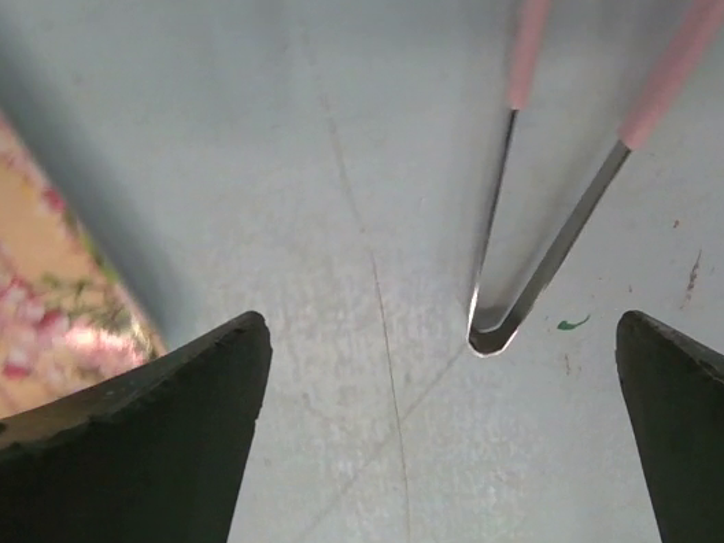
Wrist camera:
### Which is further off, the point at [667, 427] or the point at [658, 291]? Answer in a sentence.
It would be the point at [658, 291].

### Where along the depth axis is the point at [390, 194], counting from the camera? I need it in mm. Answer in a sentence.
It's roughly 190 millimetres from the lens.

### Where along the depth axis is the point at [394, 392], counting from the camera? I need it in mm. Tell me briefly.
228 millimetres from the camera.

### How far is the point at [394, 392] away from the point at [597, 425]? I need it in mm. Answer in a sentence.
It comes to 86 millimetres.

### please estimate depth for the point at [597, 425]
I need it in mm. Answer in a sentence.
I'd estimate 234 millimetres.

